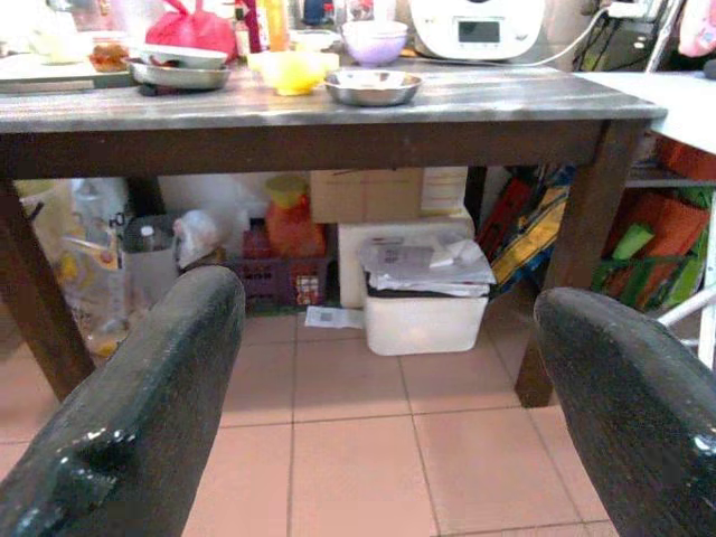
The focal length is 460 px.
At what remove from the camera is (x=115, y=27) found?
1.078 metres

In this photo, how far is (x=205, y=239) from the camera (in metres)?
1.277

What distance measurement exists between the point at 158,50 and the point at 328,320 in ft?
2.794

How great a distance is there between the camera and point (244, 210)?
1436 mm

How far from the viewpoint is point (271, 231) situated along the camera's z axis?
1307mm

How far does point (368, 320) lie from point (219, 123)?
67.3 cm

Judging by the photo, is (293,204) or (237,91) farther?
(293,204)

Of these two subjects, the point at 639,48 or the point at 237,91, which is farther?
the point at 639,48

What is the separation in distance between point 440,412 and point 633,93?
775 millimetres

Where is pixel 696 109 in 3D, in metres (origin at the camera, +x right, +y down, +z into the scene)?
(0.496, -0.236, 0.671)

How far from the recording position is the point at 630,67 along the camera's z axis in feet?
3.537

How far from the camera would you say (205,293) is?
8.5 cm

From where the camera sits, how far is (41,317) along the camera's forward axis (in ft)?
2.728

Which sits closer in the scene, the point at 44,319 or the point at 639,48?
the point at 44,319

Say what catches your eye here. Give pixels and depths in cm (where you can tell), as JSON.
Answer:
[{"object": "white bin", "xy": [422, 320]}, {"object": "cardboard box", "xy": [386, 192], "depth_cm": 124.1}]

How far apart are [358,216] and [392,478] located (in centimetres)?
66.8

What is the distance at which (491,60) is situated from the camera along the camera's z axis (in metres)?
1.006

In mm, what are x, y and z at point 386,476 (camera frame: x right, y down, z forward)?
(51, 442, 959)
